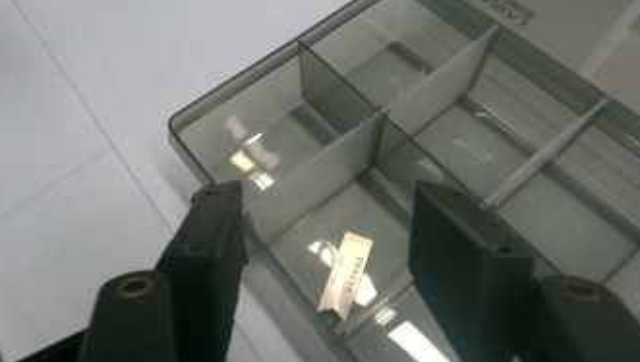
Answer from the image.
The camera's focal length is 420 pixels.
For this image, determine the depth of the surface at [116, 254]. Tell me briefly.
Answer:
Roughly 17.5 centimeters.
Tell me how far into the scene the surface at [611, 22] sits, measured from the camera. Tell me briefly.
Answer:
The depth is 23.1 centimeters.
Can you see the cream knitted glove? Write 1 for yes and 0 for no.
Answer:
0
Give an estimate of the distance between the small pale printed tag at [345, 271] and the surface at [118, 211]. Tell me briefly.
Answer:
Best guess: 10.4 centimeters.
